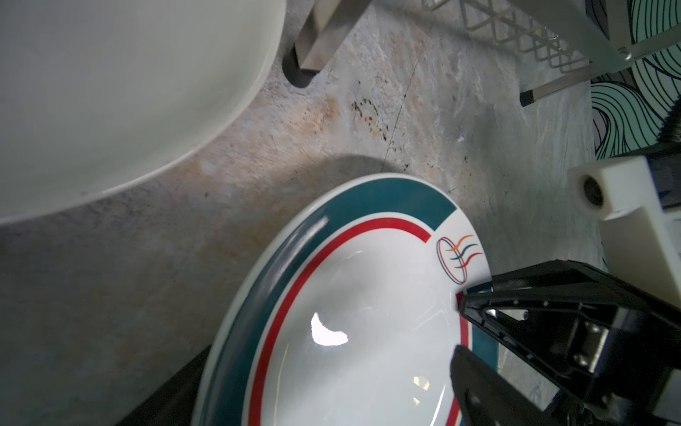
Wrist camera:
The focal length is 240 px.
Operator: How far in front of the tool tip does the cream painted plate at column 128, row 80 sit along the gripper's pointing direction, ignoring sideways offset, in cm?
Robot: 2.7
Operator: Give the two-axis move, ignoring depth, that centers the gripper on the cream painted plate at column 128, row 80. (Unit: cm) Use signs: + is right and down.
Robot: (-6.6, -9.0)
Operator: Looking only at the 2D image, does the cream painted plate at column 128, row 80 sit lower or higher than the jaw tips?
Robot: higher
